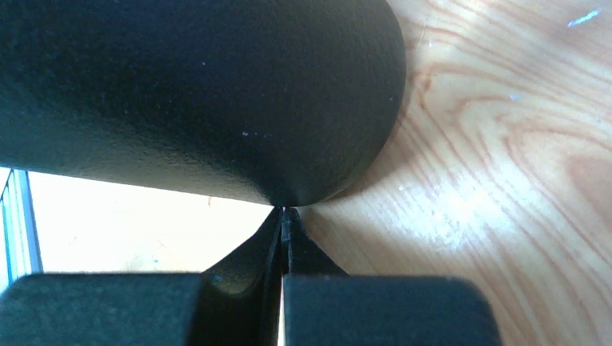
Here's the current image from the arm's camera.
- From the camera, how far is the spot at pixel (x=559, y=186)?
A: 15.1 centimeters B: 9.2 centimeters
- B
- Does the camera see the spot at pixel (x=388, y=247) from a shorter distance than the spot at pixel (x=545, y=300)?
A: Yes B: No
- B
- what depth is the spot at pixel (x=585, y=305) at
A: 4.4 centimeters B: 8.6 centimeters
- B
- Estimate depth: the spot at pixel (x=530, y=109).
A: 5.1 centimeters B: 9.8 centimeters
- B
